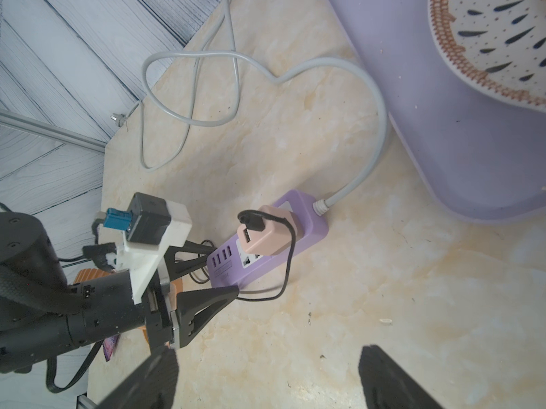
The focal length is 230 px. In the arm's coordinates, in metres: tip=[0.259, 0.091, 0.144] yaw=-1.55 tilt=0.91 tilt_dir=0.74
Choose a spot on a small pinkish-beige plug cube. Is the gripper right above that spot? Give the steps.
Small pinkish-beige plug cube: pixel (264, 235)
Going straight down, the gripper lands at: (369, 297)
Gap right in the picture ≈ -0.059 m
Gap up in the picture ≈ 0.046 m
Picture right, in the arm's axes = (cos(yaw), sin(yaw)) = (cos(-1.55), sin(-1.55)) = (0.021, -1.000)
Picture up, in the arm's axes = (-sin(yaw), cos(yaw)) = (1.000, 0.021)
Move = gap right * picture right + gap up * picture up = -0.059 * (0.021, -1.000) + 0.046 * (1.000, 0.021) = (0.045, 0.060) m
Goal = tip + move = (0.259, 0.091) + (0.045, 0.060) = (0.304, 0.151) m
Distance to move = sqrt(0.045^2 + 0.060^2) = 0.075 m
Lined up (within 0.02 m)? 0.075 >= 0.02, so no
